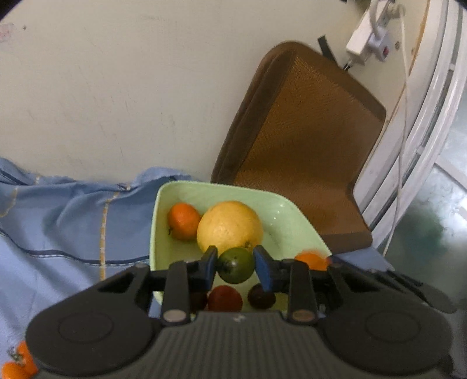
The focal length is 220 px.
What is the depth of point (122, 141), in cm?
23.8
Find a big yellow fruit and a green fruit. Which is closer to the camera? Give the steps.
Big yellow fruit: pixel (229, 226), depth ≈ 19.4 cm
Green fruit: pixel (237, 269), depth ≈ 13.2 cm
Depths: 13.2 < 19.4
Closer to the camera: green fruit
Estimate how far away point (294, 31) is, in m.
0.225
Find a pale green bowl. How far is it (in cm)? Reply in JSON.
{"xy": [274, 205], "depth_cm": 28.3}
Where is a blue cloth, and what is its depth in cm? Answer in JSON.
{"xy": [58, 219], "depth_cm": 18.1}
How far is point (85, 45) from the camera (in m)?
0.144
